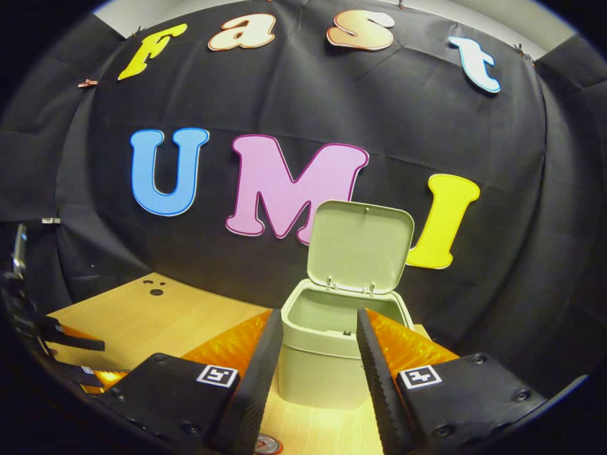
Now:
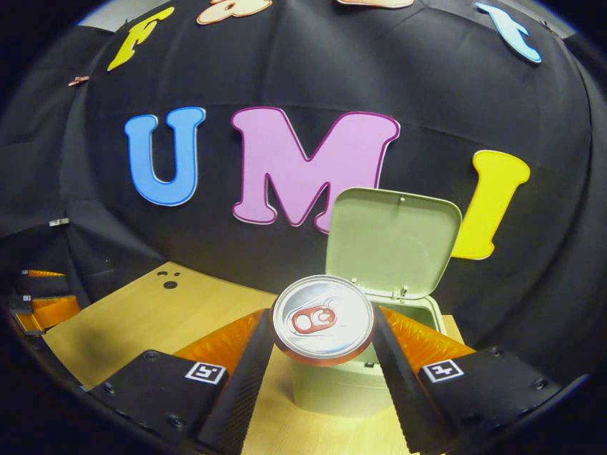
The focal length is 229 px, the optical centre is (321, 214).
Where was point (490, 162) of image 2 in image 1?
[443, 184]
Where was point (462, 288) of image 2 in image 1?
[427, 296]
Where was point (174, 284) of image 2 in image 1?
[160, 292]
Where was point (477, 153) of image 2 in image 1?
[432, 177]
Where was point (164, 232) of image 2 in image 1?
[154, 241]
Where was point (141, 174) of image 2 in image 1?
[141, 184]
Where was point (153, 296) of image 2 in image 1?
[138, 301]
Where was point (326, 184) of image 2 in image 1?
[308, 202]
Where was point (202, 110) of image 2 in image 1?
[207, 132]
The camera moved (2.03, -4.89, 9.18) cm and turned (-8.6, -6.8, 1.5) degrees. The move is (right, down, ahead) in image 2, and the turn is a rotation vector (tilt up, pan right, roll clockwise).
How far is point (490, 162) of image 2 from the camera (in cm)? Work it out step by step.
Same point in image 1: (443, 184)
Lens distortion: too large to triangulate
Estimated depth ≈ 36.5 cm
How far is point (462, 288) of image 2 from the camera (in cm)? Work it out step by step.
Same point in image 1: (427, 296)
Lens distortion: too large to triangulate
Estimated depth ≈ 52.7 cm
